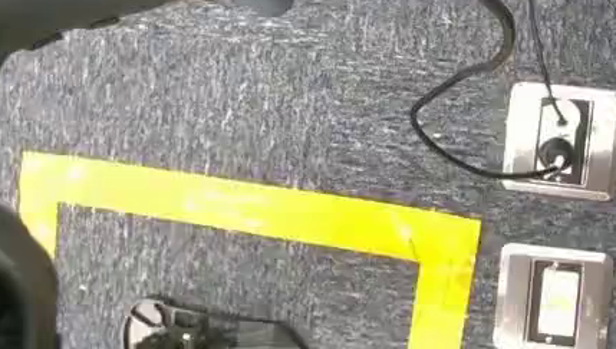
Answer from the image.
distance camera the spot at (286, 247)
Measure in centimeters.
About 72.5cm.
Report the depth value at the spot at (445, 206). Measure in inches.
About 26.2in.
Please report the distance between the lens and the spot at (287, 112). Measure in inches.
About 28.2in.
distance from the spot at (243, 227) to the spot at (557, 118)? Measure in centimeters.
About 37.7cm.
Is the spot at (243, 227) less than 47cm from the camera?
No.
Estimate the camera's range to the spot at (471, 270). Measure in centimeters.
About 66.0cm.
